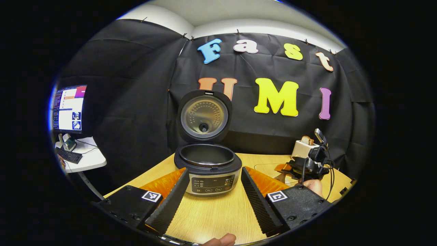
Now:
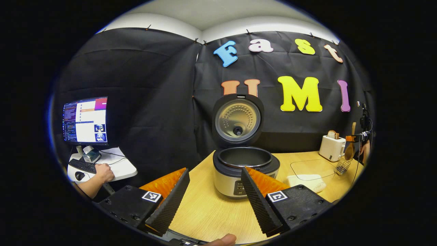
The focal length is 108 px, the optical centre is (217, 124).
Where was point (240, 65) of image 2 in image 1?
[220, 63]
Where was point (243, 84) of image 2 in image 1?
[220, 82]
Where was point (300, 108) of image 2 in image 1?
[274, 111]
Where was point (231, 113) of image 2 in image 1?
[198, 109]
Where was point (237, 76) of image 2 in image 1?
[215, 74]
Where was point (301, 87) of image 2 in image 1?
[278, 90]
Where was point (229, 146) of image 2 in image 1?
[193, 142]
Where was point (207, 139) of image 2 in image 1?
[177, 134]
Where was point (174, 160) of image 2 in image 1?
[145, 153]
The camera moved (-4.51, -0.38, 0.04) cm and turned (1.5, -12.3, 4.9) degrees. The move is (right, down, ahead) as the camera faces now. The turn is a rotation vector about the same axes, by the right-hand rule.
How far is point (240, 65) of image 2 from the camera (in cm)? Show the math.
In image 1: (220, 63)
Lens distortion: too large to triangulate
Depth by eye ≈ 78.1 cm
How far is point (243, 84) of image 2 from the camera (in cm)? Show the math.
In image 1: (220, 82)
Lens distortion: too large to triangulate
Depth by eye ≈ 77.6 cm
